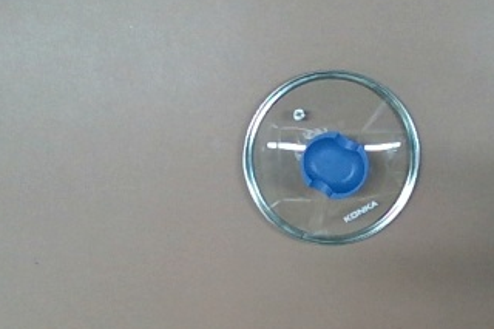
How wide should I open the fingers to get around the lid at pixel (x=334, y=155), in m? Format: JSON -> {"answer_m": 0.173}
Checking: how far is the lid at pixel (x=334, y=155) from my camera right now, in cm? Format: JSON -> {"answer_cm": 54.3}
